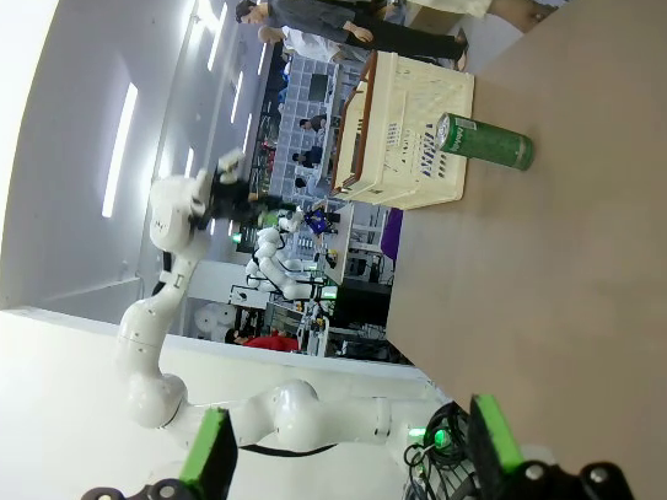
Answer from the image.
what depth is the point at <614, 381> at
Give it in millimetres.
357 mm.
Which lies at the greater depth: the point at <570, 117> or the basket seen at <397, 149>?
The basket seen at <397, 149>.
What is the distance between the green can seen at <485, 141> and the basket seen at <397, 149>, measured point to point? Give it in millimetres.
191 mm.
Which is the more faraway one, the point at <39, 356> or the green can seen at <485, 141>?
The point at <39, 356>.
